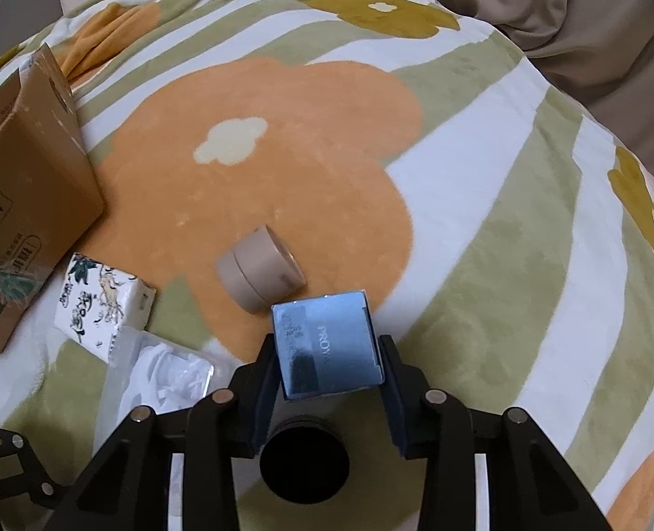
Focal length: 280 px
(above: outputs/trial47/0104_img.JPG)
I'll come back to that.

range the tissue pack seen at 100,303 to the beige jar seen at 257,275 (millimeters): 86
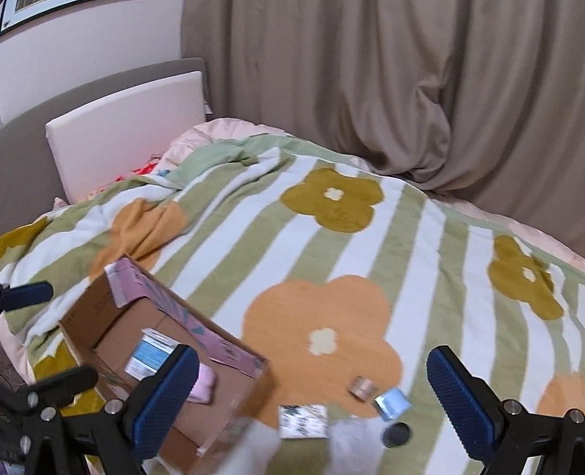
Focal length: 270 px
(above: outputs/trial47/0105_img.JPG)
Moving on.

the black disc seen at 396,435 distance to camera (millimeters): 267
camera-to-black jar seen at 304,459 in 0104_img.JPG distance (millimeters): 89
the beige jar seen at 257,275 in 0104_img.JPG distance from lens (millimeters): 115
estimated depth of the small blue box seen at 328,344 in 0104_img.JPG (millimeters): 98
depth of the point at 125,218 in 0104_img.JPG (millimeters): 146
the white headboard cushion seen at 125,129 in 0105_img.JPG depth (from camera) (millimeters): 786
